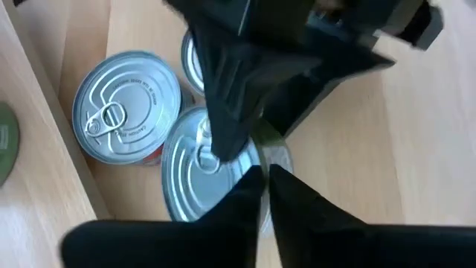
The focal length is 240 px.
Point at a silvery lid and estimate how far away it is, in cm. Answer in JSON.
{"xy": [126, 106], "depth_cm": 16.8}
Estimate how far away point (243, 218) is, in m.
0.062
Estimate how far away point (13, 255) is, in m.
0.143
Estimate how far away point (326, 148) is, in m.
0.174
